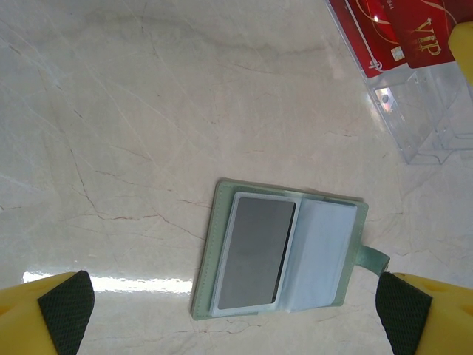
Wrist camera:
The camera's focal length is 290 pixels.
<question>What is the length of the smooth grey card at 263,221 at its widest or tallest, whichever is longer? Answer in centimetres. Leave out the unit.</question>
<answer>8.5</answer>
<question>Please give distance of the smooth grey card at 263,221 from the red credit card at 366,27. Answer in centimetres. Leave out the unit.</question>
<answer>16.8</answer>
